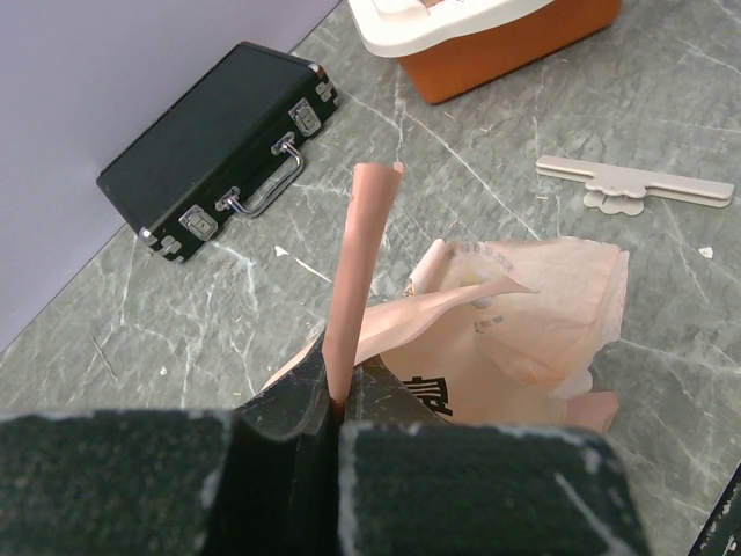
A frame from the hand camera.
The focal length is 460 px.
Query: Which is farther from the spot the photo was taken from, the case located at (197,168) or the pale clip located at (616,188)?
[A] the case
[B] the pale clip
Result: [A]
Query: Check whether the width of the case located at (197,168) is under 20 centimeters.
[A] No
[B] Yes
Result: [A]
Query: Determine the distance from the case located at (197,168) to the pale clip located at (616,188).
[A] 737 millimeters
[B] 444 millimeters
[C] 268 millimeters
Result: [B]
